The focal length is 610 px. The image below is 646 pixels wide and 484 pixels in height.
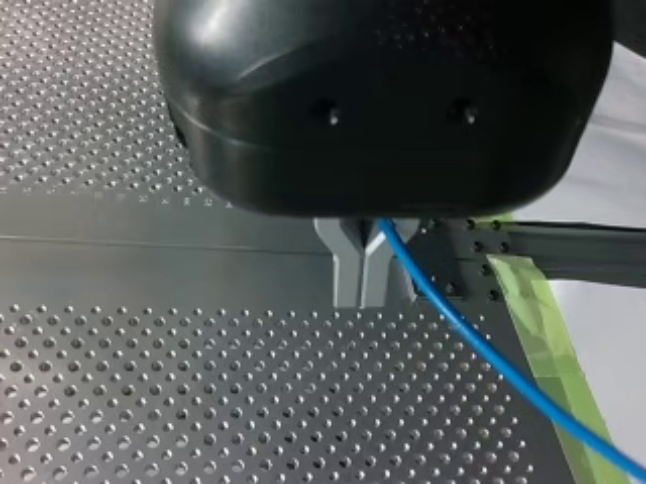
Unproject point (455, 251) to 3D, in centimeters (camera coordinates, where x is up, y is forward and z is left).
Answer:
(-0.9, 61.7, -13.3)

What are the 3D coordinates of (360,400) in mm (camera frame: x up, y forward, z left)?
(-128, 490, -30)

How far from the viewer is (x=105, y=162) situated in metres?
0.594

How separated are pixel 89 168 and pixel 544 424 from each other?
0.470 metres

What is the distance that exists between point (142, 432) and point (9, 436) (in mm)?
88

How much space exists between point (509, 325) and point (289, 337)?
0.210 meters

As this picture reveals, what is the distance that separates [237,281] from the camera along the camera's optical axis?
0.538m

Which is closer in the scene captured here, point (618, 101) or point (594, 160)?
point (594, 160)

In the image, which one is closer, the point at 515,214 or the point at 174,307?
the point at 174,307

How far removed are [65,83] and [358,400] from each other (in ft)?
1.476

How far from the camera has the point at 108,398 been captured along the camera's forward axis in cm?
44.8

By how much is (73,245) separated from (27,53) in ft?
0.887

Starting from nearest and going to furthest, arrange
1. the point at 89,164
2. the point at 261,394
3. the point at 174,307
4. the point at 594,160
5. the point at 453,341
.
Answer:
the point at 261,394 → the point at 174,307 → the point at 453,341 → the point at 89,164 → the point at 594,160

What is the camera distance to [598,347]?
0.581 m

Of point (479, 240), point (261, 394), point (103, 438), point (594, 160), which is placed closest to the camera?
point (103, 438)

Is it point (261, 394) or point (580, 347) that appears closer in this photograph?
point (261, 394)

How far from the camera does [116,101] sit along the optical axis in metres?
0.649

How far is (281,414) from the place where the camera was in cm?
46.8

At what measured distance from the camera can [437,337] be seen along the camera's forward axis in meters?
0.545

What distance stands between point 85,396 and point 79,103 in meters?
0.329

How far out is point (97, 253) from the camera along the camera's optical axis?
0.527m

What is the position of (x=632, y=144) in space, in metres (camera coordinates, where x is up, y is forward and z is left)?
(0.127, 0.811, -0.403)

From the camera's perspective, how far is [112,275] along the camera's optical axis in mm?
515
